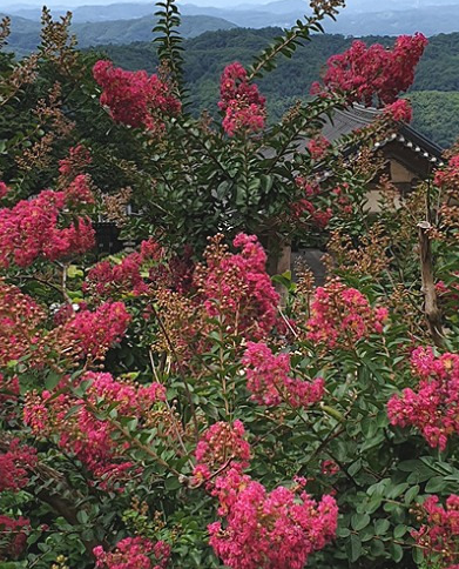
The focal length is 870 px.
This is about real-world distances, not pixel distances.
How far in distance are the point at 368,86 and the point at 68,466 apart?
74.2 inches

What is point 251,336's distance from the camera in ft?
7.44

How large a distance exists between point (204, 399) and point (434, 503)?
716mm

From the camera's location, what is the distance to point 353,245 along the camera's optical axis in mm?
3718

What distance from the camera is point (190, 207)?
3.29 meters

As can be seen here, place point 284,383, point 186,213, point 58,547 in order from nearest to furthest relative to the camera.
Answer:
point 284,383 < point 58,547 < point 186,213

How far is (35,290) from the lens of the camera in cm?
347

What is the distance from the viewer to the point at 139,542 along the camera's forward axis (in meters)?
2.03

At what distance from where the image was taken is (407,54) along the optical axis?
339 centimetres

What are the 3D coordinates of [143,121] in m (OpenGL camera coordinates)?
(-0.34, 0.64, -3.43)

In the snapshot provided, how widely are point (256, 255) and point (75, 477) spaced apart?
2.69 ft

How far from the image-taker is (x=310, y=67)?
1107 inches

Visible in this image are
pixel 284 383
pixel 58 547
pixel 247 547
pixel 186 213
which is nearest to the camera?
pixel 247 547

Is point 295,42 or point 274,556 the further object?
point 295,42

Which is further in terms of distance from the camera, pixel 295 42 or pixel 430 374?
pixel 295 42

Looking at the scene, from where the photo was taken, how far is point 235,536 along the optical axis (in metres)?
1.64

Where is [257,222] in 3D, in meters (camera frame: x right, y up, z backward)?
(0.11, 0.23, -3.30)

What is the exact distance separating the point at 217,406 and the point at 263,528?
0.64m

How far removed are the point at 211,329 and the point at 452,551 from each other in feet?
2.62

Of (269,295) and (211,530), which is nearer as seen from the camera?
(211,530)

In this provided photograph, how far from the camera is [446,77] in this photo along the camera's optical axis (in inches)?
1789

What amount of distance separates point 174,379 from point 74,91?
164cm

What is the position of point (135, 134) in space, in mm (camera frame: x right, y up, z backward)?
(-368, 586, -3405)
